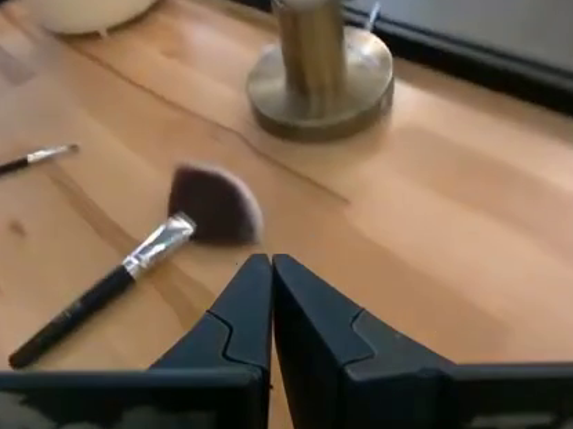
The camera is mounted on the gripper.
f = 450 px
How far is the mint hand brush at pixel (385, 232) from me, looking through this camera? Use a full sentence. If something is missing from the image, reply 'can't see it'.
can't see it
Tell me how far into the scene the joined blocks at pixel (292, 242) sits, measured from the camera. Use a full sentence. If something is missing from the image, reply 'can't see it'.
can't see it
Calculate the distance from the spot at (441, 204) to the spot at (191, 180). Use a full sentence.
As the crow flies, the spot at (441, 204) to the spot at (191, 180) is 142mm.
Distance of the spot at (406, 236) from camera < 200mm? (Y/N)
N
